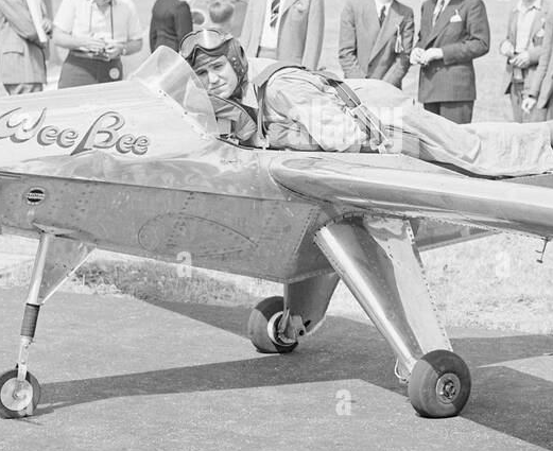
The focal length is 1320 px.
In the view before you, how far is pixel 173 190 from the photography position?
247 inches

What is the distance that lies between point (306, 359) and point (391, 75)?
191 inches

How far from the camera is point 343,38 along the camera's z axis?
11.9m

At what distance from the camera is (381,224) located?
6517mm

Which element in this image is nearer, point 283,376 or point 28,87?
point 283,376

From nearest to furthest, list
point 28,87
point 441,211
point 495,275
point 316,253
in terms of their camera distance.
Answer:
point 441,211, point 316,253, point 495,275, point 28,87

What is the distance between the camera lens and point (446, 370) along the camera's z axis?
6.30 metres

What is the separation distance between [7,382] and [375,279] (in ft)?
5.95

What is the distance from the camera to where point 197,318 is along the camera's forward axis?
8.51m

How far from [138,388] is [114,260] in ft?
10.7

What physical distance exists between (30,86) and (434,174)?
6.32 metres

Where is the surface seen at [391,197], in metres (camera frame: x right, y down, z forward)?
(0.51, -0.12, 5.89)

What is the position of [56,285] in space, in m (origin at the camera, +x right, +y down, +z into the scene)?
(-1.05, 0.29, 6.39)

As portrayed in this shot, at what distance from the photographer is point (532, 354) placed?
25.0 feet

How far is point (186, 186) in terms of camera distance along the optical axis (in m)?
6.28

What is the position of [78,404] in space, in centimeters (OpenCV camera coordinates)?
(-97, 88, 657)

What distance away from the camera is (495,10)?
52.3 metres

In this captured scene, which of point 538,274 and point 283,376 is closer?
point 283,376

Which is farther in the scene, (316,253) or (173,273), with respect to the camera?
(173,273)

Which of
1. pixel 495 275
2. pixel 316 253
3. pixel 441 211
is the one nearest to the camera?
pixel 441 211

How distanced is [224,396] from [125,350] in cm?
107

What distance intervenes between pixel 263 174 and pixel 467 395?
1454 millimetres

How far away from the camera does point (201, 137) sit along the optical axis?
633 cm
